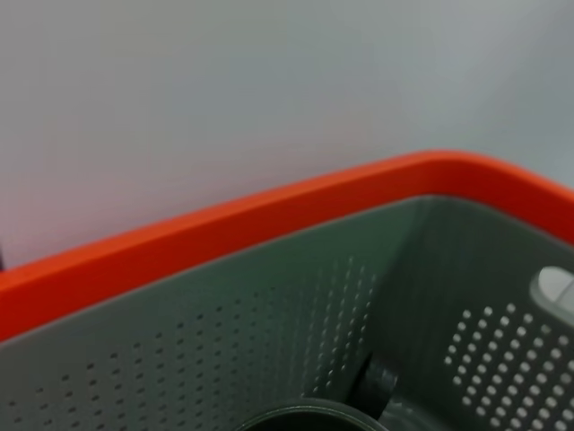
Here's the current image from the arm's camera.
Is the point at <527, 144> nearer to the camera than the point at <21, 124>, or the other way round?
The point at <21, 124>
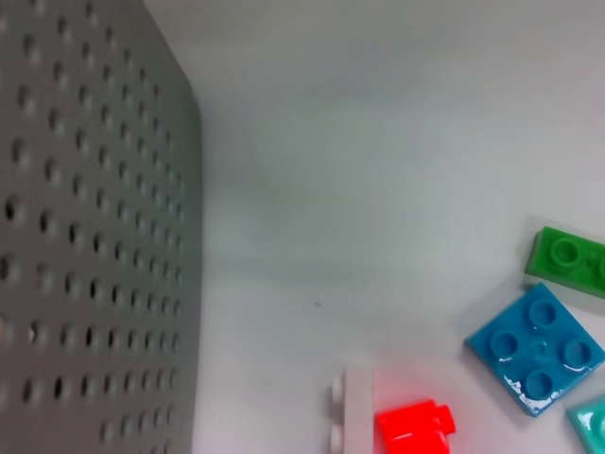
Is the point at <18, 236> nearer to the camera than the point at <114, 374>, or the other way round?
The point at <18, 236>
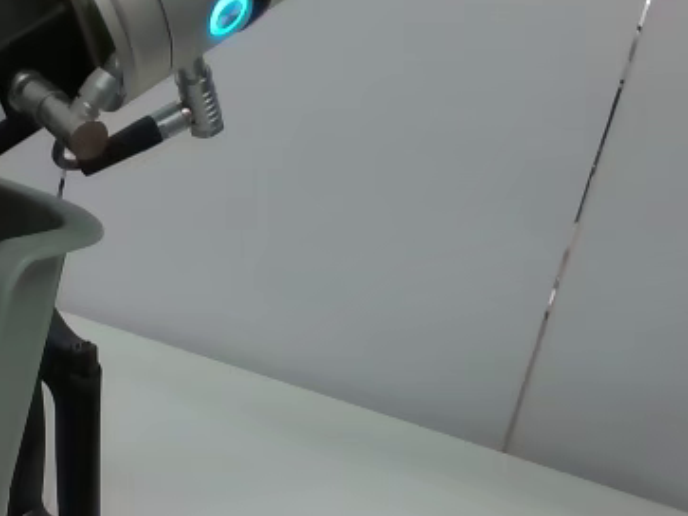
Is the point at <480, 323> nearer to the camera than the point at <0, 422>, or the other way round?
The point at <0, 422>
